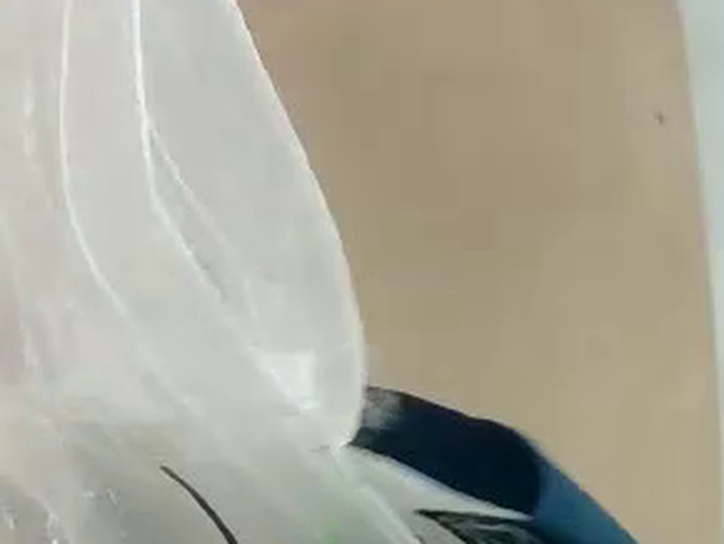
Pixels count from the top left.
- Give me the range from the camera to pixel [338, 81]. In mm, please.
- about 508 mm
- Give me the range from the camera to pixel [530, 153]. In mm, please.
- about 614 mm
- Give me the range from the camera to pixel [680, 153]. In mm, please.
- about 769 mm
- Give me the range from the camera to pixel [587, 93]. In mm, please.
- about 667 mm
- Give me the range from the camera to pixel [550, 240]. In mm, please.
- about 630 mm
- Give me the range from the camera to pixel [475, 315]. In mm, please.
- about 573 mm
